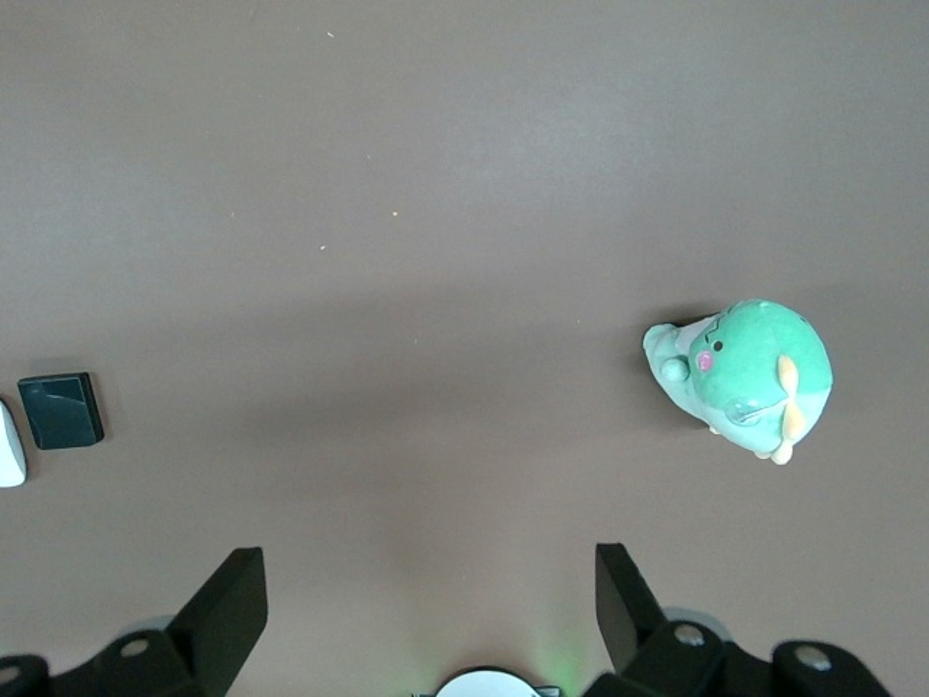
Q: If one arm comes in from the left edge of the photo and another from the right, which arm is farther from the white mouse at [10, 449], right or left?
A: right
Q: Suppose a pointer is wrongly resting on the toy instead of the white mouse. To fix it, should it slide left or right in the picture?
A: left
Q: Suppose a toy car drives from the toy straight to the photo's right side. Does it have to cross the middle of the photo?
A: no
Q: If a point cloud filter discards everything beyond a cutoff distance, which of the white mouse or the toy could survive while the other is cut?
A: the toy
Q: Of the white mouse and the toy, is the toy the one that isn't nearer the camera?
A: no
